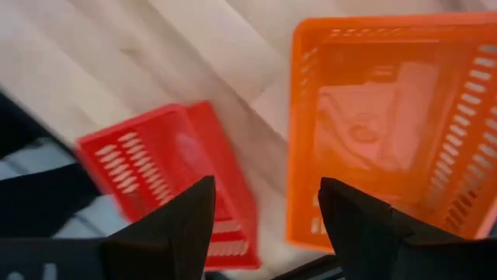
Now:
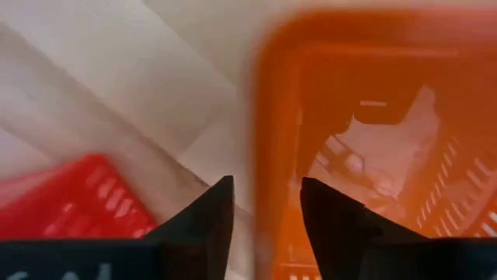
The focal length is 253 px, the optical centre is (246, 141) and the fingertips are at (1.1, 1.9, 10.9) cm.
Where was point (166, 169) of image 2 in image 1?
[244, 112]
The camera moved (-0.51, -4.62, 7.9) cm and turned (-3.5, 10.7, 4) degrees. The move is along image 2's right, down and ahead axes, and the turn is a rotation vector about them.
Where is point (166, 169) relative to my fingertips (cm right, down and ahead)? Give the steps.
Match in image 1: (244, 112)
Lens distortion: small
With the camera's turn undone = (244, 112) rotated by (3.5, -10.7, -4) degrees = (193, 97)
Disparity in y = 97 - 169 = -72 px
Pixels from centre = 97 - 141 = -44 px
Depth = (focal length * move down - pixels from centre * move ahead) / disparity = (253 * (-4.62) - (-44) * 7.9) / (-72) = (-1168.86 - (-347.6)) / (-72) = -821.26 / (-72) = 11.4 cm
Right of the camera = (x - centre x) * depth / focal length = (166 - 246) * 11.4 / 253 = -3.6 cm
Down from the camera = (y - centre y) * depth / focal length = (169 - 141) * 11.4 / 253 = 1.3 cm
From the fingertips = (right, down, depth) - fingertips = (-3.6, 1.3, 11.4) - (1.1, 1.9, 10.9) = (-4.7, -0.6, 0.5) cm
If I closed now, would that point be between the fingertips? maybe
